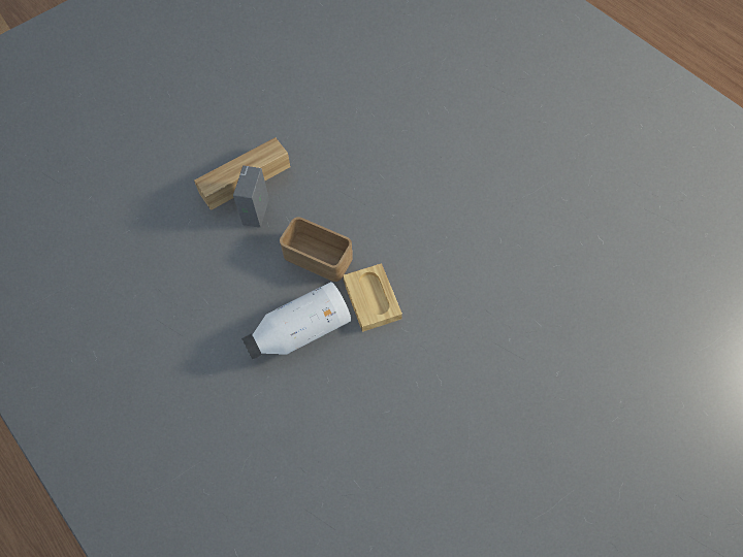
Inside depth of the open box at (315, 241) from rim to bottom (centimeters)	3.7
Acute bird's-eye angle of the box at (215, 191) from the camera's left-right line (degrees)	35
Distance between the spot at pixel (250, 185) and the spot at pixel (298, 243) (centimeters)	10.4
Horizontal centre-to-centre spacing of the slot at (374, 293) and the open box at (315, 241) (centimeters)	9.9
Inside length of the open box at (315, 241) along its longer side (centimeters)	8.2
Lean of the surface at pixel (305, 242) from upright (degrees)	89
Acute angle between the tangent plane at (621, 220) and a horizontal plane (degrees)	0
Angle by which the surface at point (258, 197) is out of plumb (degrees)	0
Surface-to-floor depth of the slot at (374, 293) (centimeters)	0.8
